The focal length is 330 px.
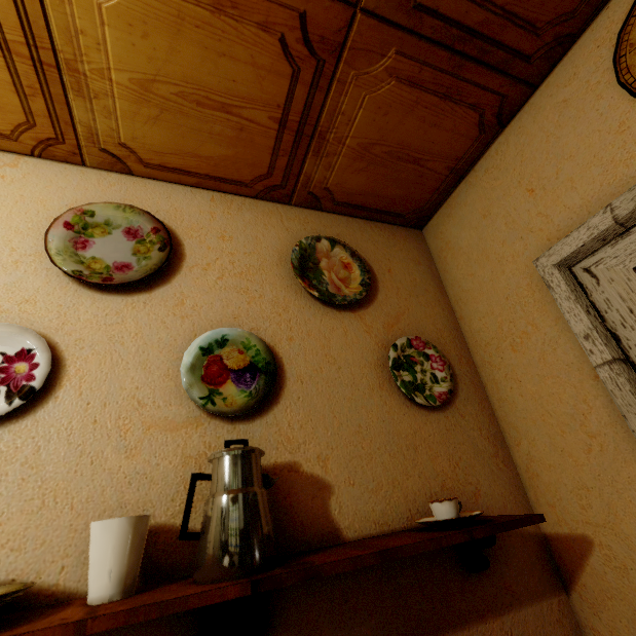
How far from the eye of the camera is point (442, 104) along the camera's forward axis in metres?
1.28

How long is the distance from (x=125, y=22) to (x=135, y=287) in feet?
2.54

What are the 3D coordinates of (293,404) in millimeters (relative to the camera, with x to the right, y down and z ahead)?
(-82, 288, 1097)

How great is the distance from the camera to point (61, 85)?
1.06m

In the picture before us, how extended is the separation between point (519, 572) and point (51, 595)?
1.29m

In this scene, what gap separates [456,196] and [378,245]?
0.45 metres

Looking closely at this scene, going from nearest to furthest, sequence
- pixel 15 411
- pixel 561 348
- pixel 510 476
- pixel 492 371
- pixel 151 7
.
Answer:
pixel 15 411
pixel 151 7
pixel 561 348
pixel 510 476
pixel 492 371

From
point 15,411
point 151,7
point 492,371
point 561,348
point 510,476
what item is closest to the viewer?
point 15,411

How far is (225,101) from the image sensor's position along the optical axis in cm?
117

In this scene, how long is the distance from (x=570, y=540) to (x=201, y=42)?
1983 millimetres

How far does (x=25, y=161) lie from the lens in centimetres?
122

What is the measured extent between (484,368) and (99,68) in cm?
178

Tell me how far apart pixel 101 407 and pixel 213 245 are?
701 mm

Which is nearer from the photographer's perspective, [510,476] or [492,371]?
[510,476]

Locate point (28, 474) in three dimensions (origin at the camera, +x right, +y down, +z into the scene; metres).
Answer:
(-0.69, 0.37, 0.79)

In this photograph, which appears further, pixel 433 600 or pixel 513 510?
pixel 513 510

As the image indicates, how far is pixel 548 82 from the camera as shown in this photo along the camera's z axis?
1.24 meters

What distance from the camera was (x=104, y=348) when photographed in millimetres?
986

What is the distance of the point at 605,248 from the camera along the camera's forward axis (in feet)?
3.38

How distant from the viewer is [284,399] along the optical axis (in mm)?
1096

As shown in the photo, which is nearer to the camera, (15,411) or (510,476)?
(15,411)

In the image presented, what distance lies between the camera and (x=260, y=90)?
1152 millimetres

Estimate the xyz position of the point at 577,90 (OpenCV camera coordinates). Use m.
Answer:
(0.90, -0.79, 1.13)
